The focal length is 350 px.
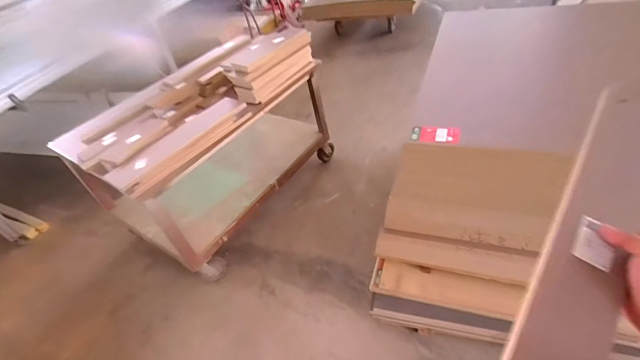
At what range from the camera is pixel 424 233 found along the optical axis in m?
1.464

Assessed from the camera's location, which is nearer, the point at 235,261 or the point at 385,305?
the point at 385,305

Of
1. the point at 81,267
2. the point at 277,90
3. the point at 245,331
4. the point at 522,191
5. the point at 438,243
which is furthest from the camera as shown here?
the point at 81,267

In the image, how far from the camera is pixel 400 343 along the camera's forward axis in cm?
157.4

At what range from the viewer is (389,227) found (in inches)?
59.65

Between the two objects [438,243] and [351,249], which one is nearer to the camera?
[438,243]

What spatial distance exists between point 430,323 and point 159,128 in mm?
1466

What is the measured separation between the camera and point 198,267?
1.776 m

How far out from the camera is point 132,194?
1.389 meters

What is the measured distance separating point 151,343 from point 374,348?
3.595ft

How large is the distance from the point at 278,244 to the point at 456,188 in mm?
1258

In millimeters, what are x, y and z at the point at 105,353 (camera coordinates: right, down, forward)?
(-1086, 879, 1791)

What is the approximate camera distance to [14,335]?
1872 millimetres

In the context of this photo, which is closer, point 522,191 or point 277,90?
point 522,191

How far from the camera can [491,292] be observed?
140.8 cm

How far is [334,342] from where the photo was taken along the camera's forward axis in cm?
163.3

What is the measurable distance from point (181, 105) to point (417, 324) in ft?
5.381

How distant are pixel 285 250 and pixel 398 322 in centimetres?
85.7

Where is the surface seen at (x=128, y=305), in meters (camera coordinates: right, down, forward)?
(-1.068, 0.698, 1.974)

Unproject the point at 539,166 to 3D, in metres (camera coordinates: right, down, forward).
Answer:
(0.594, -0.037, 0.955)

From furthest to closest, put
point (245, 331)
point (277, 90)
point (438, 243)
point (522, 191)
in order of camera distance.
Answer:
point (277, 90) > point (245, 331) > point (438, 243) > point (522, 191)

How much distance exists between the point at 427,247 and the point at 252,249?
1.061m

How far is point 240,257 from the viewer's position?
207.1 centimetres
